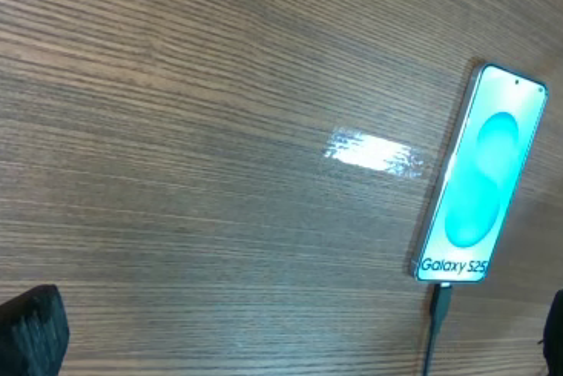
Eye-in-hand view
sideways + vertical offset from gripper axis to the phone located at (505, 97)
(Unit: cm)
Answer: right by 12.2 / down by 4.3
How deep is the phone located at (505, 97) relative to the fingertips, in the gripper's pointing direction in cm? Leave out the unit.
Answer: 22.4
